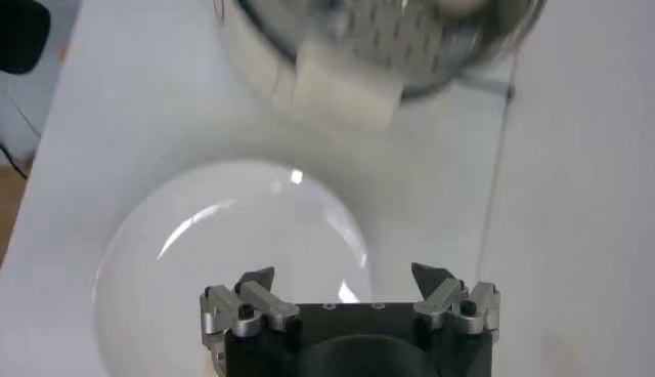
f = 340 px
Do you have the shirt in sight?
No
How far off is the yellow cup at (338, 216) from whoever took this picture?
No yellow cup visible
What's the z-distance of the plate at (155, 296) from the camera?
368 mm
